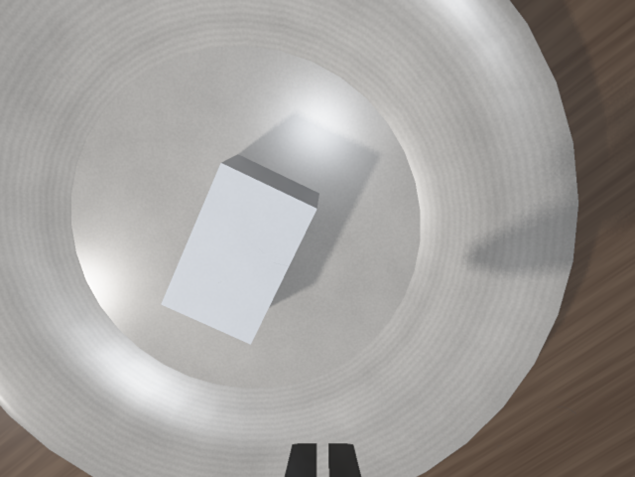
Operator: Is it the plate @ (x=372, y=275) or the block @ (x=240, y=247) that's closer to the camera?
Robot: In this photo, of the plate @ (x=372, y=275) and the block @ (x=240, y=247), the one closer to the camera is the block.
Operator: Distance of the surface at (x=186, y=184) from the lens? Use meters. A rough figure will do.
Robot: Measured from the camera, the surface at (x=186, y=184) is 0.16 m away.
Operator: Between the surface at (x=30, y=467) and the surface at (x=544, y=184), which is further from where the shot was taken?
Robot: Checking the surface at (x=544, y=184) against the surface at (x=30, y=467), the farther from the camera turns out to be the surface at (x=30, y=467).
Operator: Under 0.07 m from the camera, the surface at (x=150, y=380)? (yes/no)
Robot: No.
